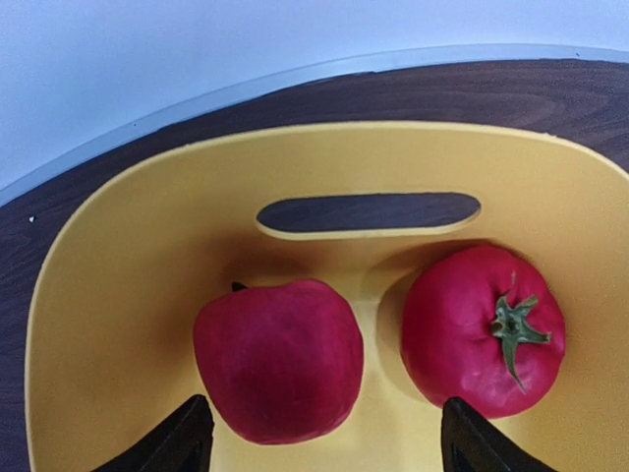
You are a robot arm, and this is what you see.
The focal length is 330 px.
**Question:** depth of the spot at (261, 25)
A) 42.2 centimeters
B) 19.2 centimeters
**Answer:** B) 19.2 centimeters

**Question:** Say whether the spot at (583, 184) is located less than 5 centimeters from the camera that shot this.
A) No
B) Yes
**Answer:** A) No

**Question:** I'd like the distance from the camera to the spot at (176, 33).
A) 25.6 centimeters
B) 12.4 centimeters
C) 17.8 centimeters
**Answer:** C) 17.8 centimeters

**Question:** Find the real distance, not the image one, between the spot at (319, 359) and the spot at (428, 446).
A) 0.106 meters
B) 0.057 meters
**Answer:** A) 0.106 meters

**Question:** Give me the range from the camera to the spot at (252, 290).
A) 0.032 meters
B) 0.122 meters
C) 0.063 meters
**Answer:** B) 0.122 meters

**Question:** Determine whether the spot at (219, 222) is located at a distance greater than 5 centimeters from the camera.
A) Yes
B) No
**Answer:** A) Yes

